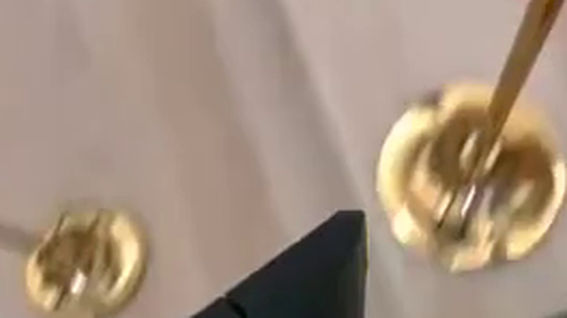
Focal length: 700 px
Estimate, in the real 3D scene, the distance from pixel 151,188 to pixel 99,82. I need it in cm. Digits only.
7.7
What distance separates pixel 151,188 from the camera in cm? Digits only.
42.6
Is pixel 544,312 or is pixel 237,271 the farther one from the camera?
pixel 237,271
How far is pixel 99,82 from me, looking through this camera in cm? Digits only.
45.1
What's the camera's distance to pixel 28,82 in cm? Digits only.
45.8
